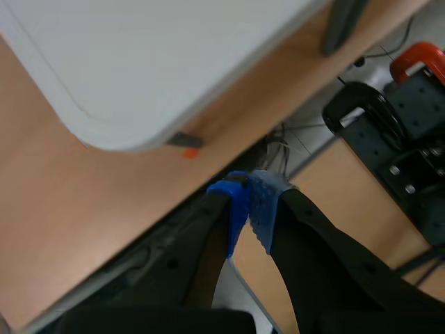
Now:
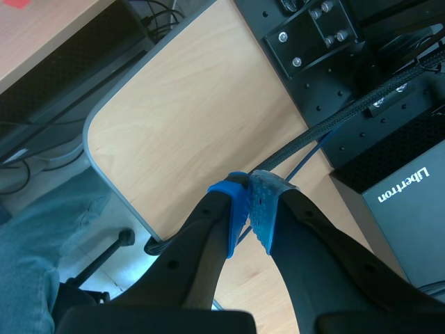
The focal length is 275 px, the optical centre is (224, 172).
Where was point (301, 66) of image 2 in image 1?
[415, 192]
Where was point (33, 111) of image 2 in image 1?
[176, 214]
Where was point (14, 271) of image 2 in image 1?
out of view
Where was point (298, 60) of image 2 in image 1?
[411, 187]
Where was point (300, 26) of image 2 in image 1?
[410, 160]
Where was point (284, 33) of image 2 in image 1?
[396, 168]
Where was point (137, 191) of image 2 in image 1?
[267, 293]
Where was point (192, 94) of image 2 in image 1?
hidden
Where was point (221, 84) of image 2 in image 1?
[340, 206]
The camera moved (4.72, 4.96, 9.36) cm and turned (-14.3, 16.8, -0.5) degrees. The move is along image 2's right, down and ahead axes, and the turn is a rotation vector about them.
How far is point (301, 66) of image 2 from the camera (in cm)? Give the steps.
In image 1: (415, 192)
Lens distortion: small
Without the rotation = (415, 192) rotated by (14.3, -16.8, 0.5) degrees = (315, 125)
Parallax in y = 125 − 66 = 59 px
Pixels from centre = 125 − 172 = -47 px
Depth = (focal length × move down − pixels from centre × move ahead) / parallax = (275 × 4.96 − (-47) × 9.36) / 59 = (1364 − (-439.92)) / 59 = 1803.92 / 59 = 30.6 cm
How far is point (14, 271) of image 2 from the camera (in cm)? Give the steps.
In image 1: out of view, so can't triangulate
Depth by eye ≈ 57.6 cm
